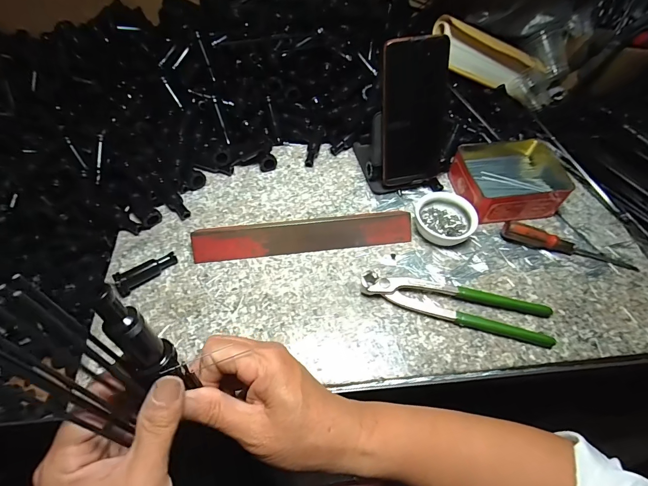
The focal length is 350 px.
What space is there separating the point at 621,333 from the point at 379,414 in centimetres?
30.1

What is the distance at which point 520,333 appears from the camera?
0.36 m

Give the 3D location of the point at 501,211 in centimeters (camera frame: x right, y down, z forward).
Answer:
(22.3, -4.0, 43.8)

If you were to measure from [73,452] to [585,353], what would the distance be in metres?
0.43

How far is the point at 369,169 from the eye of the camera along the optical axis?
47.6cm

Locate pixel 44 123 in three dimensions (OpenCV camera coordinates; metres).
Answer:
(-0.384, -0.164, 0.480)

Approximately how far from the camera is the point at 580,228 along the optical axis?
0.45 meters

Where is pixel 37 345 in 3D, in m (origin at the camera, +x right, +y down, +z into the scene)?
(-0.294, 0.106, 0.359)

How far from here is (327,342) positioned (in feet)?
1.17

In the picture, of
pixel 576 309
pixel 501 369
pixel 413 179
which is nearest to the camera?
pixel 501 369

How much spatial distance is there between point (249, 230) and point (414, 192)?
0.23 m

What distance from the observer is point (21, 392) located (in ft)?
1.15

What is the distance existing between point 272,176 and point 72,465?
0.39 m

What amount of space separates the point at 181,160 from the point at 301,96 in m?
0.20

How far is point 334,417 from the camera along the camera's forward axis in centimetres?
22.4

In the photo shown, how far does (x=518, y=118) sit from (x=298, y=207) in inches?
14.29

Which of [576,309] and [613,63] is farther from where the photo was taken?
[613,63]

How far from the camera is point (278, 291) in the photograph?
39.1cm

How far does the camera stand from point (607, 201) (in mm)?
471

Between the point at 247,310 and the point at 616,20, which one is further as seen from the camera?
the point at 616,20

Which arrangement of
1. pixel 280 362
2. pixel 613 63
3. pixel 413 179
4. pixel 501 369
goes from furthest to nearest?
pixel 613 63
pixel 413 179
pixel 501 369
pixel 280 362

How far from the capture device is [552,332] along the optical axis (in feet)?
1.20

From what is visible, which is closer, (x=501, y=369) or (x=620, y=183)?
(x=501, y=369)
